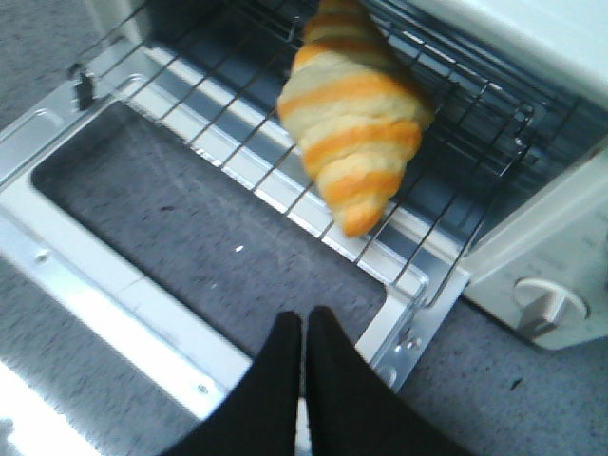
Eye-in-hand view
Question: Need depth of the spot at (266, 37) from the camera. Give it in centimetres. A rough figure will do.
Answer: Approximately 36 centimetres.

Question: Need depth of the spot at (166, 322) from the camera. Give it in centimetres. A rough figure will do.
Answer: Approximately 26 centimetres.

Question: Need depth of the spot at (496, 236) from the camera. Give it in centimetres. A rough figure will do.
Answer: Approximately 24 centimetres.

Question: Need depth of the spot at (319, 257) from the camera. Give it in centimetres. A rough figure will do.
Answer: Approximately 32 centimetres.

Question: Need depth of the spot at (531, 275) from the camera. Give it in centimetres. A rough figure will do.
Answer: Approximately 24 centimetres.

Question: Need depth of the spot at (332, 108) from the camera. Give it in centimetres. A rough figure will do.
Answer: Approximately 24 centimetres.

